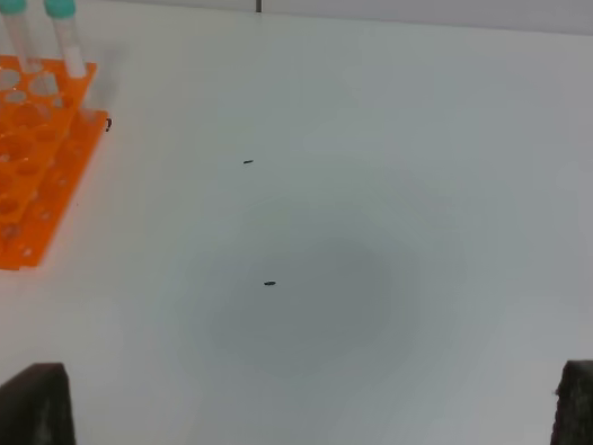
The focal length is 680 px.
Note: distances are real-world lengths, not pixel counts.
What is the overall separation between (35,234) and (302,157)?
217 mm

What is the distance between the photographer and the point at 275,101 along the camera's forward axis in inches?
24.52

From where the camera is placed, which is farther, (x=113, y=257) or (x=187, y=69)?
(x=187, y=69)

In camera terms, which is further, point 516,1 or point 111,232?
point 516,1

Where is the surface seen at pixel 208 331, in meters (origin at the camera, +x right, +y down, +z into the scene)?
(-0.058, 0.072, 0.451)

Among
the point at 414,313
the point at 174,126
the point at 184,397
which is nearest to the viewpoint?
the point at 184,397

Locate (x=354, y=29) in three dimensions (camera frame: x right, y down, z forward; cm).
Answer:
(5.9, -19.7, 71.0)

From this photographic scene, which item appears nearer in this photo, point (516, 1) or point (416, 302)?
point (416, 302)

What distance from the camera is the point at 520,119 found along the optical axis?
0.619 metres

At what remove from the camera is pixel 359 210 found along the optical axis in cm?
53.3

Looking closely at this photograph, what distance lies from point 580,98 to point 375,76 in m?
0.188

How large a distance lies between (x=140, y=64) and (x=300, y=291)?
0.303m

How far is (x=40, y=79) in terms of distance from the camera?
54.6 cm

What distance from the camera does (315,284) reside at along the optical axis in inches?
18.95

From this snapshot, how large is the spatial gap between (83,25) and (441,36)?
360 millimetres

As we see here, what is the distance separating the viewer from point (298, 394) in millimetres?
422

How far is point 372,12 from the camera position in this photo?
722 millimetres

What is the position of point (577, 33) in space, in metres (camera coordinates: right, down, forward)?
(0.290, -0.195, 0.721)

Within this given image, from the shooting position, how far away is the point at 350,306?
1.539 feet

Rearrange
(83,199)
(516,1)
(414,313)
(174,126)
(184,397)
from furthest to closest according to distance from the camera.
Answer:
(516,1) > (174,126) > (83,199) > (414,313) > (184,397)

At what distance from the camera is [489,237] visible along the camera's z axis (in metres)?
0.519

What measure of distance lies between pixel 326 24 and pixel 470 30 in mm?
149

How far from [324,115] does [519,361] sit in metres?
0.275
